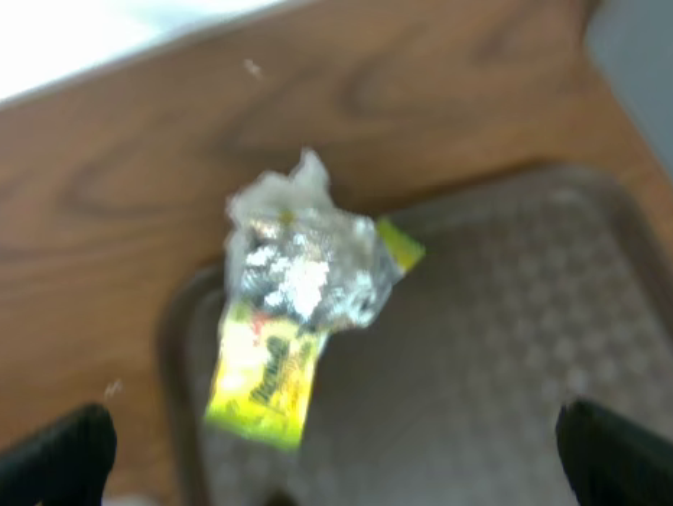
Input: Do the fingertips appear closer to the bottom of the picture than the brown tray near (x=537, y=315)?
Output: Yes.
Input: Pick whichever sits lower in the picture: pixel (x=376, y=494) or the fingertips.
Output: Pixel (x=376, y=494).
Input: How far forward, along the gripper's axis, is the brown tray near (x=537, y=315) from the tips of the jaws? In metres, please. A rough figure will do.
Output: Roughly 0.16 metres.
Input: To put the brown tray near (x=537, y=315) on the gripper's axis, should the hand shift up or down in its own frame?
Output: Down.
